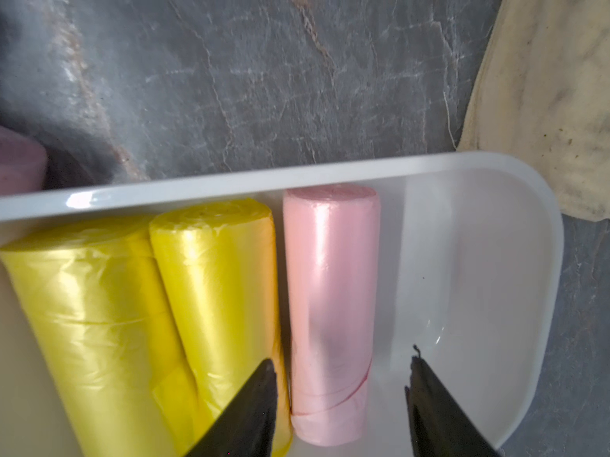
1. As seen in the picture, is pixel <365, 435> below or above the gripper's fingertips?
below
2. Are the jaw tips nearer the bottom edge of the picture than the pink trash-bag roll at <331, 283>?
yes
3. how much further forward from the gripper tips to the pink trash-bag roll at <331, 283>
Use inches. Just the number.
1.0
